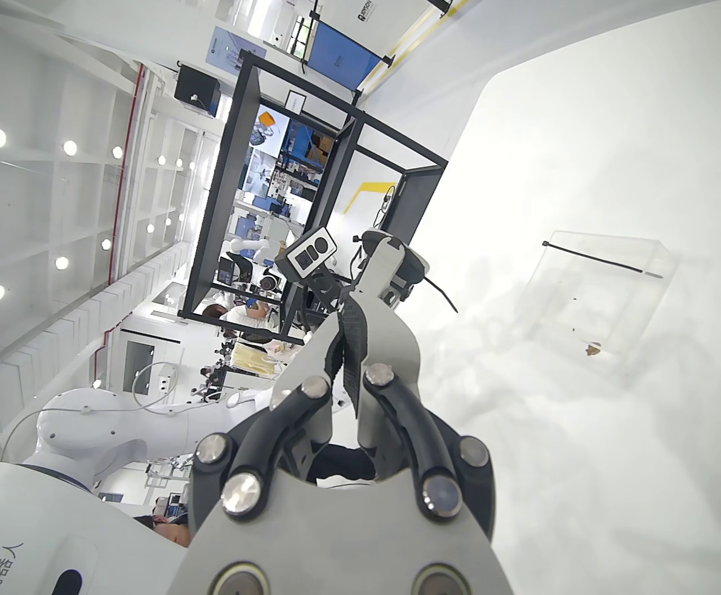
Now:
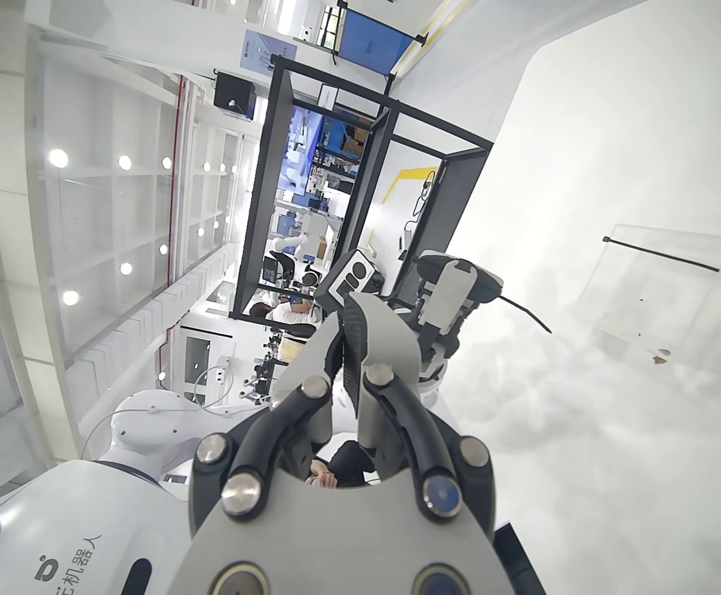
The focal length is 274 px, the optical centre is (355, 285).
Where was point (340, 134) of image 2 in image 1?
[305, 142]
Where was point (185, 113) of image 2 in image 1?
[142, 103]
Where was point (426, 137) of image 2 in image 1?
[388, 151]
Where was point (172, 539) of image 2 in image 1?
[105, 548]
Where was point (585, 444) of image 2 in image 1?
[527, 432]
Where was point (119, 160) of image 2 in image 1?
[64, 145]
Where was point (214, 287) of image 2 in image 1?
[162, 288]
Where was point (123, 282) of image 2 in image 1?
[57, 278]
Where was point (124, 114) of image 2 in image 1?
[74, 97]
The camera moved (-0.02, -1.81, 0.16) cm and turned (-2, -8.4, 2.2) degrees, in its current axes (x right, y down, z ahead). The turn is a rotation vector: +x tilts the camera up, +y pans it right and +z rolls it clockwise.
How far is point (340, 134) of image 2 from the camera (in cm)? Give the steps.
Same point in image 1: (305, 142)
Lens distortion: small
With the camera's turn undone = (305, 142) rotated by (2, 8.4, -2.2) degrees = (340, 133)
Disparity in y = 133 - 134 = -1 px, too small to triangulate
Estimated depth ≈ 249.4 cm
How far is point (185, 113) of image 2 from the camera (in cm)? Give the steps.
Same point in image 1: (142, 103)
Lens distortion: too large to triangulate
Estimated depth ≈ 364.4 cm
